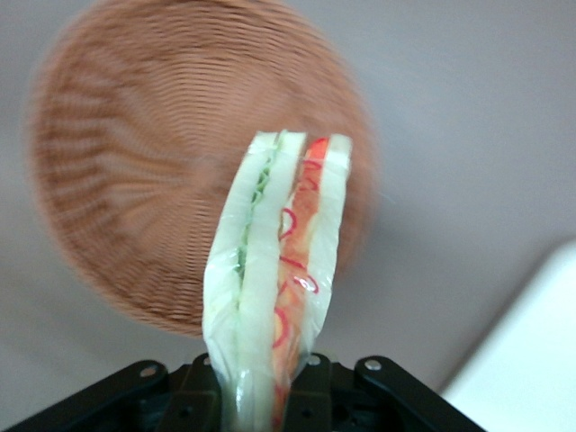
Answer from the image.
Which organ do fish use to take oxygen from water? Fish use their gills to take oxygen from water.
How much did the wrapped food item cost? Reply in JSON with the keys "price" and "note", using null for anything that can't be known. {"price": null, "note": "The photo doesn't show what it cost."}
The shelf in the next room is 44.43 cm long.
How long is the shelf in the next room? 44.43 cm
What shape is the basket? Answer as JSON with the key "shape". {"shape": "round"}
The spot at (256, 36) vs the spot at (201, 120): is the first one farther from the camera? Return JSON. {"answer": false}
Next: the spot at (57, 355) or the basket seen at (143, 179), which is closer to the camera? Return JSON. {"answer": "basket seen at (143, 179)"}
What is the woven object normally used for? Holding or serving items
Which of the spot at (424, 291) or the sandwich seen at (279, 269) is the shorter distance from the camera? Return JSON. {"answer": "sandwich seen at (279, 269)"}
